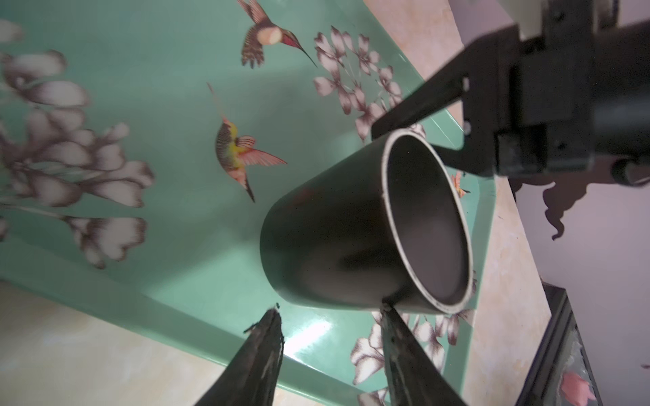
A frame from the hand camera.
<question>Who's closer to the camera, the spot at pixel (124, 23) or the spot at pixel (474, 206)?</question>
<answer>spot at pixel (124, 23)</answer>
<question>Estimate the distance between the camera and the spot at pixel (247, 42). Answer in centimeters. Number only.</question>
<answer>17.9</answer>
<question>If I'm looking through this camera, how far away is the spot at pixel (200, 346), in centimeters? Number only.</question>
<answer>13.0</answer>
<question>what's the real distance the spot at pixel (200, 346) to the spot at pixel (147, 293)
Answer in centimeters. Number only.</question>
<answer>4.2</answer>
